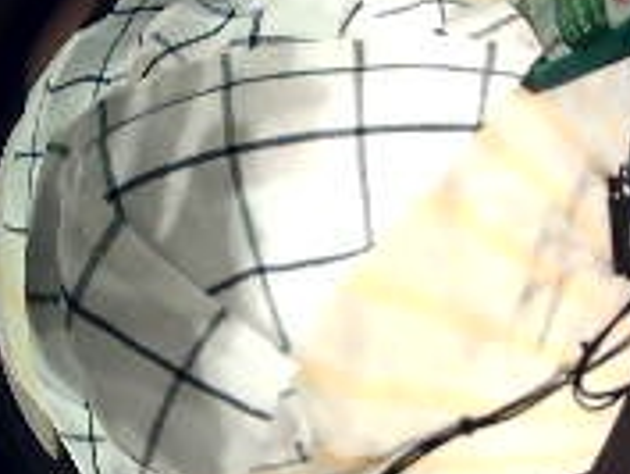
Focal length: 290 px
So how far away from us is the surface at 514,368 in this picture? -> I'd say 17.7cm.
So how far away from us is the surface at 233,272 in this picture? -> I'd say 14.0cm.
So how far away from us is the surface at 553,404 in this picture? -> I'd say 18.1cm.
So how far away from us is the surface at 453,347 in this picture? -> I'd say 17.4cm.
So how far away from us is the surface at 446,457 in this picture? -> I'd say 18.0cm.
